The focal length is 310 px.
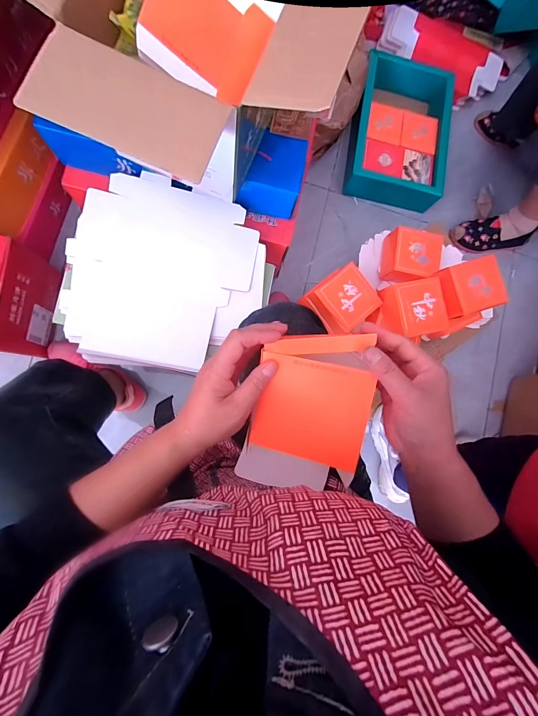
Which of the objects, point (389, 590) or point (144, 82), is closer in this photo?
point (389, 590)

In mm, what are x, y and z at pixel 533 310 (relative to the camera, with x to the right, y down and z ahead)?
(816, -148, 964)

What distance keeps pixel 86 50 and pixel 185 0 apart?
0.533 feet

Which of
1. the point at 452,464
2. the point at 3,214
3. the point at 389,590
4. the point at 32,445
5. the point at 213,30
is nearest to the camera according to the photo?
the point at 389,590

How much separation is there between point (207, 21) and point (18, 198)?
0.50 metres

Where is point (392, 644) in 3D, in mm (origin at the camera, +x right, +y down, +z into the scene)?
(53, 123, 134)

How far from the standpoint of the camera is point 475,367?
3.085ft

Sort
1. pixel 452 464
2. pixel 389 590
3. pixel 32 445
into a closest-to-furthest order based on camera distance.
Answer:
1. pixel 389 590
2. pixel 452 464
3. pixel 32 445

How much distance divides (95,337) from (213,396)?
39.4 centimetres

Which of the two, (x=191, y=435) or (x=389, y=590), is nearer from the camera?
(x=389, y=590)

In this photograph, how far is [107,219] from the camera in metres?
0.58

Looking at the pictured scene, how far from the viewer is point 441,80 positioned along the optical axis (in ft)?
2.87

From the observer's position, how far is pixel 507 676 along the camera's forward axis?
120 millimetres

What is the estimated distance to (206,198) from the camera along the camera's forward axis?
1.979ft

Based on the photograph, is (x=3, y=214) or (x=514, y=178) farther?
(x=514, y=178)

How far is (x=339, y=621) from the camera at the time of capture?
145 millimetres

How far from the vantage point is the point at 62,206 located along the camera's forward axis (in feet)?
2.48

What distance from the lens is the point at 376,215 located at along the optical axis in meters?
0.90

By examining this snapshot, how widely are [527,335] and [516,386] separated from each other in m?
0.16

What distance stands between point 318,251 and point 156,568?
2.734 feet

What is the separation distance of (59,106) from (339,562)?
19.17 inches

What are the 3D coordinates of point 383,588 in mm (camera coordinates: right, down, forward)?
(57, 114, 154)

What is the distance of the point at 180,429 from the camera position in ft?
0.93
